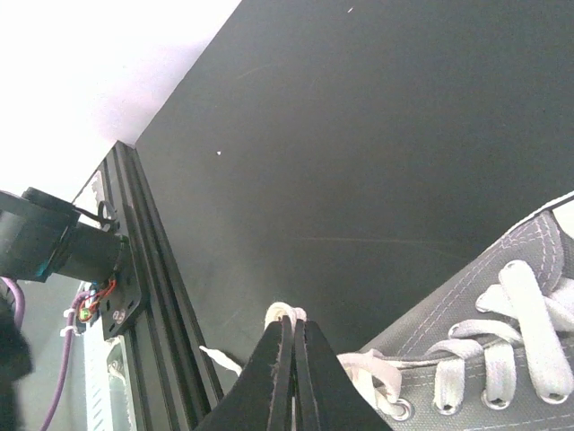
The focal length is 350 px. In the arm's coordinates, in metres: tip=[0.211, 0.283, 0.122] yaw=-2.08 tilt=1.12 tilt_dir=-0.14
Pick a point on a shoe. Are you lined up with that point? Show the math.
Shoe: pixel (481, 354)
Going straight down, the gripper lands at: (293, 338)
Error right in the picture ≈ 0.035 m
Error up in the picture ≈ 0.000 m
Picture right, in the arm's axes = (cos(yaw), sin(yaw)) = (cos(-2.08), sin(-2.08)) = (-0.487, -0.873)
Picture up, in the arm's axes = (-sin(yaw), cos(yaw)) = (0.873, -0.487)
Move = error right × picture right + error up × picture up = 0.035 × (-0.487, -0.873) + 0.000 × (0.873, -0.487) = (-0.017, -0.031) m
New position = tip + move = (0.211, 0.283) + (-0.017, -0.031) = (0.194, 0.252) m
Distance to move = √((-0.017)² + (-0.031)²) = 0.035 m
Lined up (within 0.02 m)? 0.035 ≥ 0.02, so no
